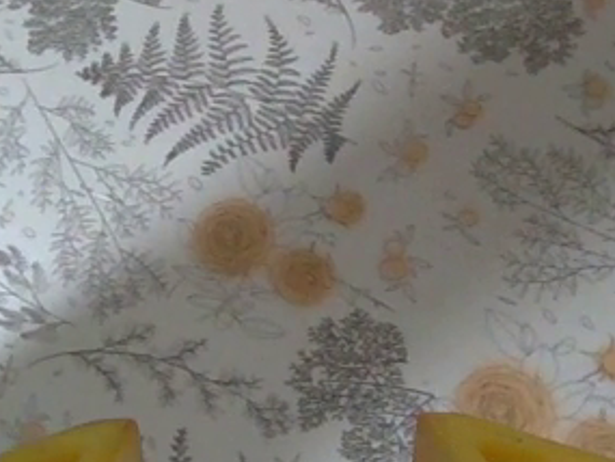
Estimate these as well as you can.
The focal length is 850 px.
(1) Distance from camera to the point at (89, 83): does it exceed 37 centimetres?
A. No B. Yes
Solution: B
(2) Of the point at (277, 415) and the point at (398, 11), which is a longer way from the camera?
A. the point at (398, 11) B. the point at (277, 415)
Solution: A
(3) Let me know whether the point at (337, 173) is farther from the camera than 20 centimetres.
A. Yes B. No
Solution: A
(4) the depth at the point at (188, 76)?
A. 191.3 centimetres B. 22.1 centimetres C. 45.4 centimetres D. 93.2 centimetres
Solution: C
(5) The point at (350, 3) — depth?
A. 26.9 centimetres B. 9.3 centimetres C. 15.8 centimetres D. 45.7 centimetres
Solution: D
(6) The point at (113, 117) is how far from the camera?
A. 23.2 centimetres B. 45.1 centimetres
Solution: B
